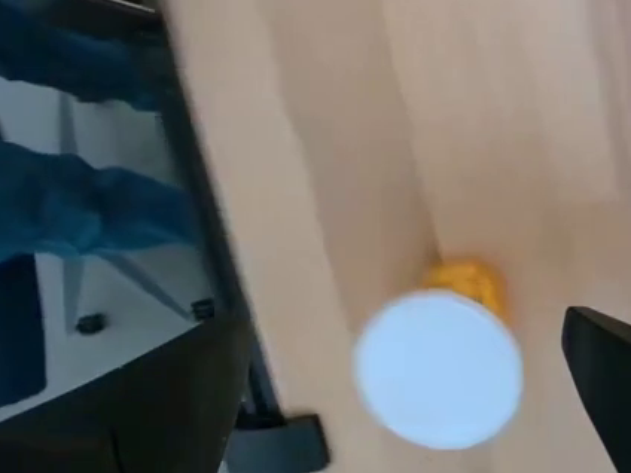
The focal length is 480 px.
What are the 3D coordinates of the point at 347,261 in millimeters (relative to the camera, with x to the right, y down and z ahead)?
(14, 11, 206)

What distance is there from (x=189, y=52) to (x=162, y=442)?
187 mm

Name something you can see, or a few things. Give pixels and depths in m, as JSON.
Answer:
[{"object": "round white cap", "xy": [439, 363], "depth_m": 0.130}]

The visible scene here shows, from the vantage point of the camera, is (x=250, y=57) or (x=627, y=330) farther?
(x=250, y=57)

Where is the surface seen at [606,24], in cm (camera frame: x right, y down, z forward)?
(9.7, -7.1, 15.3)

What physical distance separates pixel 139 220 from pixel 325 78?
0.540m

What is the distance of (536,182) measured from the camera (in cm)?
17.0

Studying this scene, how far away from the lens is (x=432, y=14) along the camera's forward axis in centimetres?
17.5

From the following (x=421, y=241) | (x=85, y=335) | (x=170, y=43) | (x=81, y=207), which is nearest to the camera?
(x=421, y=241)

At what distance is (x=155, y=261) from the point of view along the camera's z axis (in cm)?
124.9

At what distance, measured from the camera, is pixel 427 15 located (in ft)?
0.575

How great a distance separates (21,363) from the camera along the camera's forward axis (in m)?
0.798

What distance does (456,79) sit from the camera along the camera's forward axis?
17.5 centimetres

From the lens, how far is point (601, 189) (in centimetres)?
16.2

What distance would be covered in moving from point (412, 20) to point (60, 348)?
5.063 feet

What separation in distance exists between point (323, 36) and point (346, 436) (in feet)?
0.578

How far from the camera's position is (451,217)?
0.185 meters

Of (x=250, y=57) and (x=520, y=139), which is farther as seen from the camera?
(x=250, y=57)
